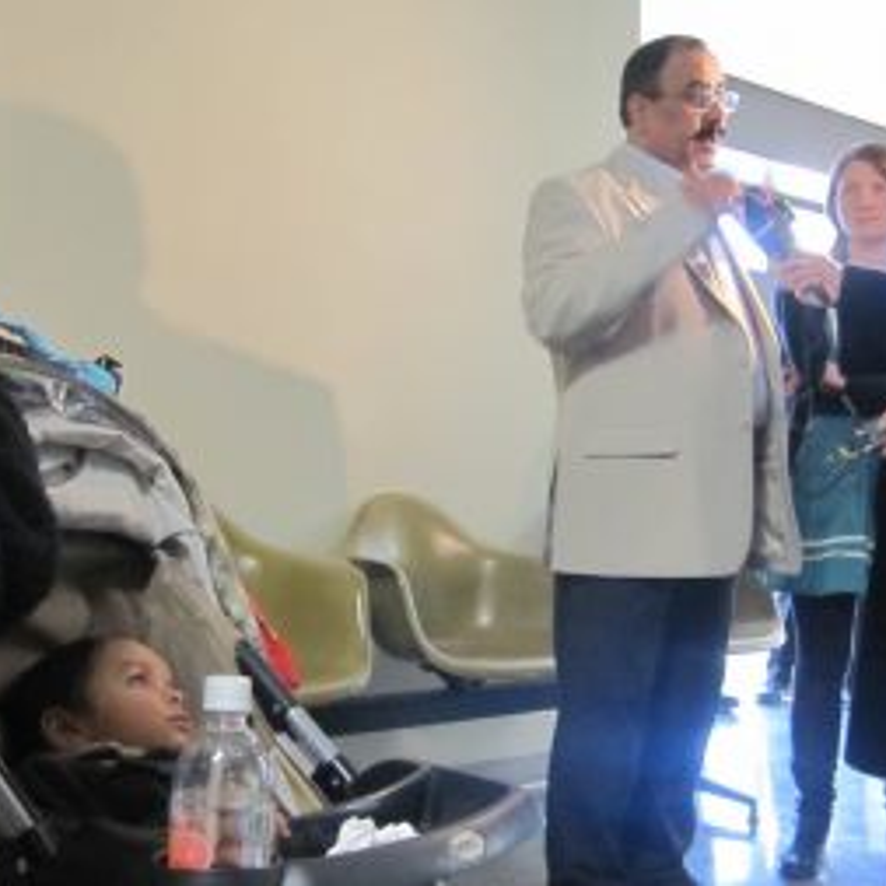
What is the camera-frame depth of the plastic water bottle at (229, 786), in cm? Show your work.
Edges: (233, 675), (220, 869)
Physical span across the view ≈ 17.0 cm
Span in pixels = sqrt((233 - 220)^2 + (869 - 675)^2) = 194 px
Focal length ≈ 1360 px
Distance from the camera = focal length * physical span / span in pixels = 1360 * 17.0 / 194 = 119.2 cm
